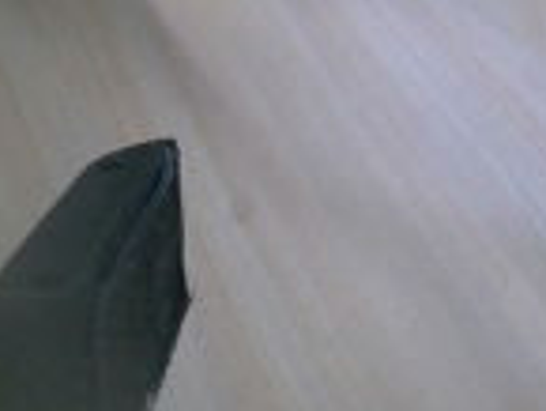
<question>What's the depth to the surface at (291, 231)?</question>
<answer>20.7cm</answer>
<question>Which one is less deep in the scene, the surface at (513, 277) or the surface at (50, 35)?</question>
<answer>the surface at (513, 277)</answer>
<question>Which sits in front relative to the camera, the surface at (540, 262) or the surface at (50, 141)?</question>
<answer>the surface at (540, 262)</answer>
